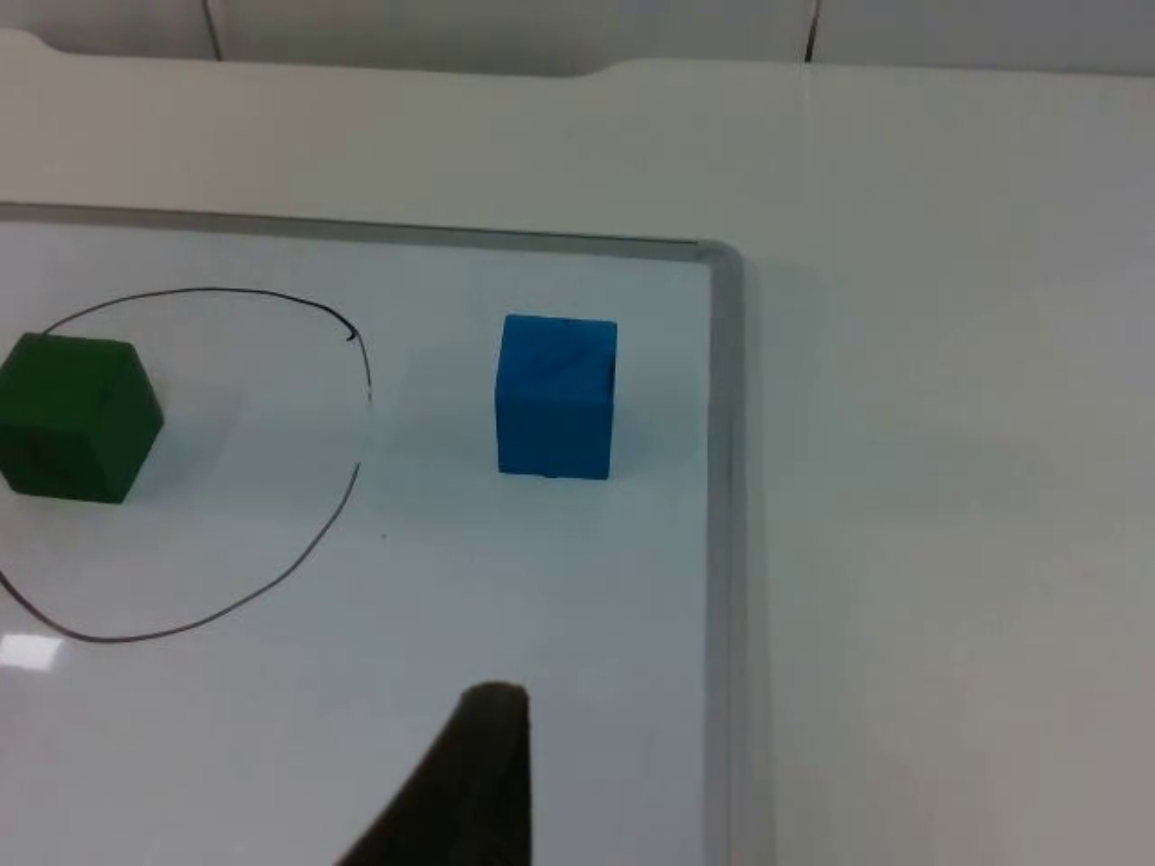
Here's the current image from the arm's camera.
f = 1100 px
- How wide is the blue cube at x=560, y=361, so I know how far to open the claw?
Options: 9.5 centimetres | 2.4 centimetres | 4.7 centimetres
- 4.7 centimetres
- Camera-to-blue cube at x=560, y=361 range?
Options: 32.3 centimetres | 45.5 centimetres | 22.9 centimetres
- 45.5 centimetres
